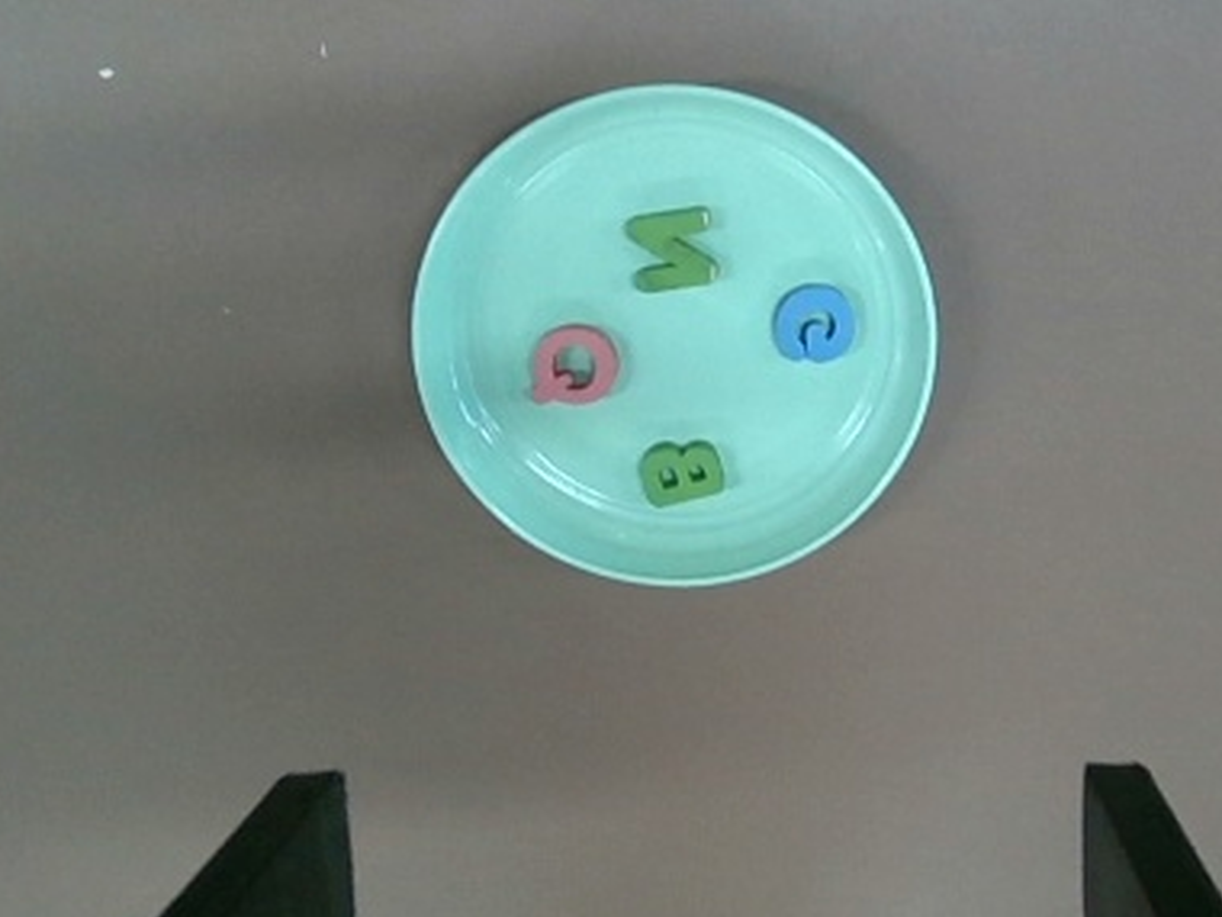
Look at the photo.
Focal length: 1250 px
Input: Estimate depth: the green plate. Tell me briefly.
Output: The depth is 48.7 centimeters.
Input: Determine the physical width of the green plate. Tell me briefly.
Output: 19.7 centimeters
